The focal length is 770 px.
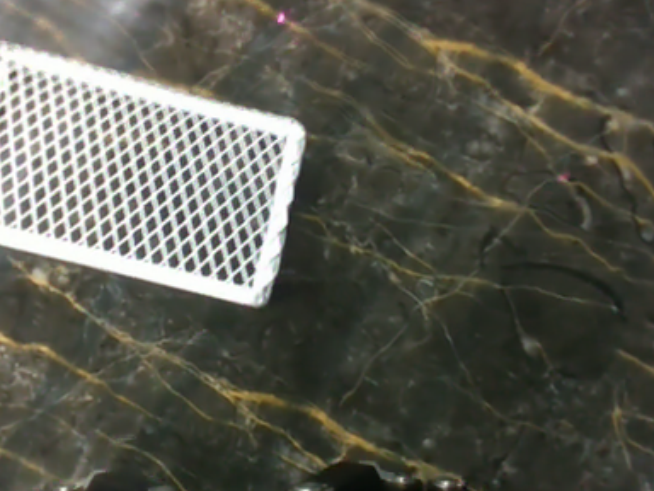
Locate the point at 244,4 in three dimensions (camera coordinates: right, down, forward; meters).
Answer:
(-0.030, -0.088, 0.282)

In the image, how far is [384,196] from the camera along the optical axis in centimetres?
28.5

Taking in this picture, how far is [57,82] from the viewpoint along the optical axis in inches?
10.58

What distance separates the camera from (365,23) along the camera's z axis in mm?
288

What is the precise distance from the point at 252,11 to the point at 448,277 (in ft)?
0.396

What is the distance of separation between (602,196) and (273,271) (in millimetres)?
137

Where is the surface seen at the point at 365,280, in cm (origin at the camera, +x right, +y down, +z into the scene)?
(1.4, 1.3, 28.2)

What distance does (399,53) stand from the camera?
11.36 inches

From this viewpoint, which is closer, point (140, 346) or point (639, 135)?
point (140, 346)

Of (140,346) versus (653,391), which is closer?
(140,346)

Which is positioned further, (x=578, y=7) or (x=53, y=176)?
(x=578, y=7)

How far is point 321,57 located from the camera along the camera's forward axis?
0.285 metres

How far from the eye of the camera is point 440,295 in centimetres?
28.5

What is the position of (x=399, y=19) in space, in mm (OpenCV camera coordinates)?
(26, -83, 289)

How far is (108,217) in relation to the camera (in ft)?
0.869

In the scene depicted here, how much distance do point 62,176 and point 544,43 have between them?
0.599 feet

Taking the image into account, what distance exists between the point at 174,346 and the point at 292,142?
8.5 centimetres

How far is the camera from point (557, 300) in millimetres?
291

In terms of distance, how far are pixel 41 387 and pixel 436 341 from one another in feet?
0.469

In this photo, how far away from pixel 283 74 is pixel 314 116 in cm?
1.9

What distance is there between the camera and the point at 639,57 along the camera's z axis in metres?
0.301
